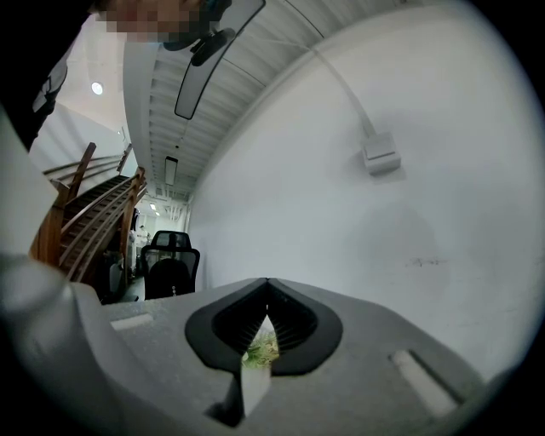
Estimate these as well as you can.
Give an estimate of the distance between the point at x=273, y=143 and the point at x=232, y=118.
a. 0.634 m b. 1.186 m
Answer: b. 1.186 m
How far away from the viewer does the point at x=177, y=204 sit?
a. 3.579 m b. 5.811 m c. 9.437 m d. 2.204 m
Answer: a. 3.579 m
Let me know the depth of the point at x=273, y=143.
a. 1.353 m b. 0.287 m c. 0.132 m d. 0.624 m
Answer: d. 0.624 m
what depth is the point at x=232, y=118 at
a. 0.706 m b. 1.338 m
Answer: b. 1.338 m
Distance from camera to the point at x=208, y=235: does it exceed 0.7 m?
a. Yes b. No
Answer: a. Yes
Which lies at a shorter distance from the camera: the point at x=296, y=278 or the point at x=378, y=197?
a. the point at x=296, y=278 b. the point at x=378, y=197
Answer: b. the point at x=378, y=197
